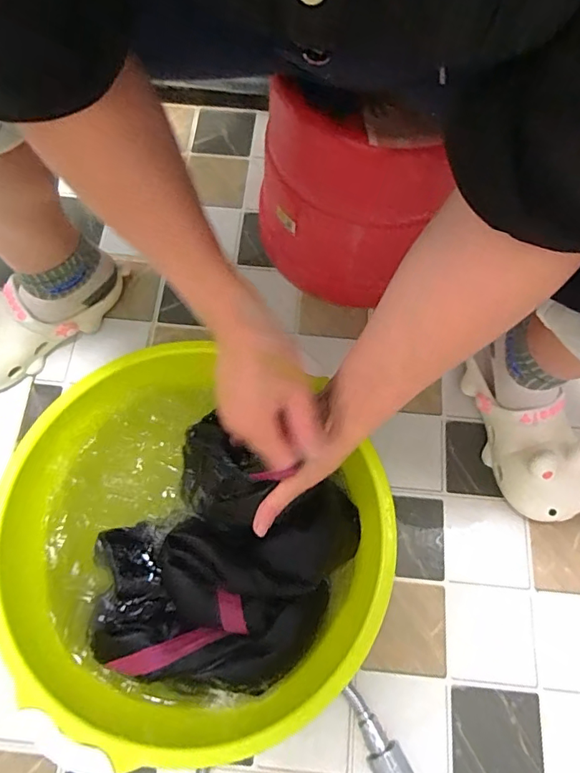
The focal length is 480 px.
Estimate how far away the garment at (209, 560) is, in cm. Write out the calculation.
Endpoints: (248, 450), (119, 674)
True size ≈ 23.9 cm
Apparent size = √((248 − 119)² + (674 − 450)²) = 258 px
Distance = focal length × true size ÷ apparent size = 480 × 23.9 ÷ 258 = 44.5 cm
